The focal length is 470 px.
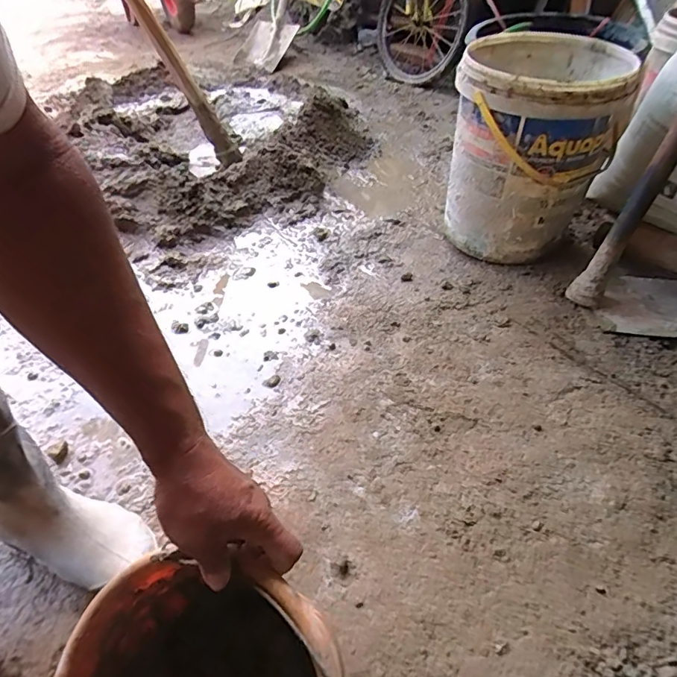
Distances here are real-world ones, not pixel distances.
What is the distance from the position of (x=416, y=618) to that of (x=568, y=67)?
100.5 centimetres

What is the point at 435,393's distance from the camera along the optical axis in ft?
2.600

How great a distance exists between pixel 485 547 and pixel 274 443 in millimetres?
338

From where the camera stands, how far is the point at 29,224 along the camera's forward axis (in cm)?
29.5

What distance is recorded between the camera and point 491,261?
3.354 feet

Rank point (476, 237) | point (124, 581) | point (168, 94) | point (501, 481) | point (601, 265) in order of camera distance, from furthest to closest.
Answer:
1. point (168, 94)
2. point (476, 237)
3. point (601, 265)
4. point (501, 481)
5. point (124, 581)

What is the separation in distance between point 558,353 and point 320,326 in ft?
1.440

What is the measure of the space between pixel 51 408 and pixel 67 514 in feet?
0.969

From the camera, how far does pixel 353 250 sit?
1101 millimetres

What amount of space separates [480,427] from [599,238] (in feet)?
1.889

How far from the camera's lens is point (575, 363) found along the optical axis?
82.0 centimetres

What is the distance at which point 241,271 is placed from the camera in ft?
3.488

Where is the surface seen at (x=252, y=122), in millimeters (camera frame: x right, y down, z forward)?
(-281, -704, 1527)

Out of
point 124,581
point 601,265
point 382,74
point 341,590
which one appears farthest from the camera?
point 382,74

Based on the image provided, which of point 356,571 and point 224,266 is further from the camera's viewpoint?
point 224,266

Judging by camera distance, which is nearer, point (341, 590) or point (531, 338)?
point (341, 590)

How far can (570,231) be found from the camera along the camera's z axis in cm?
112.0

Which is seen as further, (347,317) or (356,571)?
(347,317)

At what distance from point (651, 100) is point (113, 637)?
119.4cm

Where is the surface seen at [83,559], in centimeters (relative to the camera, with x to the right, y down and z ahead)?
(-30.9, 26.8, 56.7)

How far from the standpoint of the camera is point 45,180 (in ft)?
0.948

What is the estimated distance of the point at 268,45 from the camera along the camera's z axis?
212.0 cm

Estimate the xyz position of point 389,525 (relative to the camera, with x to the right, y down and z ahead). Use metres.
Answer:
(0.070, 0.254, 0.638)
